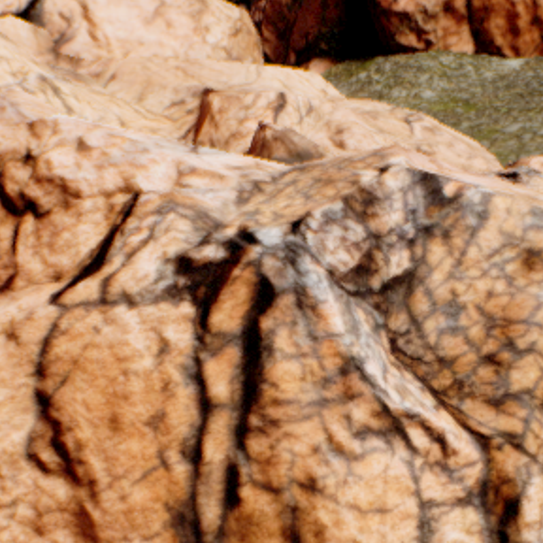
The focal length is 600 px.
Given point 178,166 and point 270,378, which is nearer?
point 270,378

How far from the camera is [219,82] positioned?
31119 mm

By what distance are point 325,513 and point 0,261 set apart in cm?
784

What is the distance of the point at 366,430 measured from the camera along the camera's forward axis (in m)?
8.01

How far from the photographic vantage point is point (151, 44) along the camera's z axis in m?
41.1

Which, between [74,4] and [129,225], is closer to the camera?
[129,225]

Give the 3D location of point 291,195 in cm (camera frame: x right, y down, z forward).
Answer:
(43, -124, 1086)

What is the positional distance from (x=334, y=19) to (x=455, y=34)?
11.2 meters

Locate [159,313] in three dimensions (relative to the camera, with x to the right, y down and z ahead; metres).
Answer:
(-1.62, 0.72, 9.75)

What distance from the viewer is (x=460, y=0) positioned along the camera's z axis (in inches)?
1763

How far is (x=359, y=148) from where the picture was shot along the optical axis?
2395 centimetres

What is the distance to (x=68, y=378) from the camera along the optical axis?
32.7 ft

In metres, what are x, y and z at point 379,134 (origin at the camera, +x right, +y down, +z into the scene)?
(4.43, -5.23, 24.57)

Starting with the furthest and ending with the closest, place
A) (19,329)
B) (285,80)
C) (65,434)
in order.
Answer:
(285,80), (19,329), (65,434)

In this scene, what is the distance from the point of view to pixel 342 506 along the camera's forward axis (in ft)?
25.8

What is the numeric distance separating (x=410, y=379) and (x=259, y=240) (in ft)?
10.4

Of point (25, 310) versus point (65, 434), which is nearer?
point (65, 434)

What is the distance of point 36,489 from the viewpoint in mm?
9853

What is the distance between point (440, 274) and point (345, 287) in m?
1.59

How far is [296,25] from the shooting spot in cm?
5516

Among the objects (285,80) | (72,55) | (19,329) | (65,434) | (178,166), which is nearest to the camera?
(65,434)

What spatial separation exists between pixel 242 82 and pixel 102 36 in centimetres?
1470

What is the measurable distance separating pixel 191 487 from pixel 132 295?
3.11m
